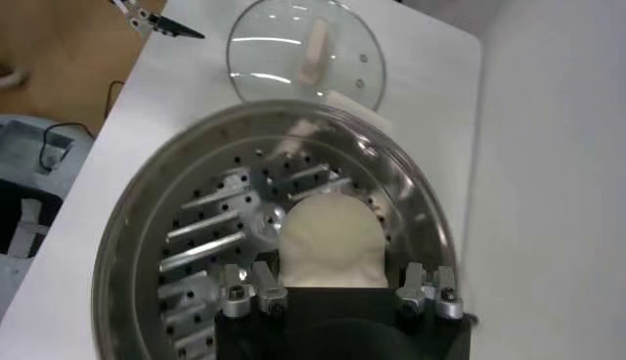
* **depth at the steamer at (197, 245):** 315 mm
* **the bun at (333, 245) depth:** 229 mm
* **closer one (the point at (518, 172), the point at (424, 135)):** The point at (518, 172)
